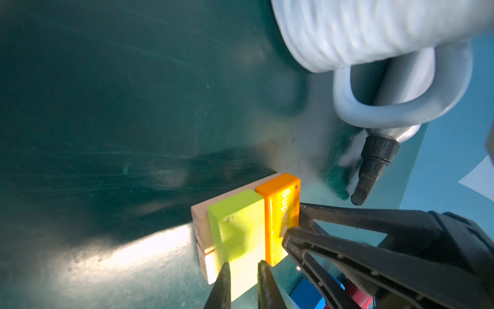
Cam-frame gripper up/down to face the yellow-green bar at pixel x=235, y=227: Up
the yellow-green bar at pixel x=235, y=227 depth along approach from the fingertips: 1.1 centimeters
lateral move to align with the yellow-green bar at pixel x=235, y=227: 0.4 centimeters to the left
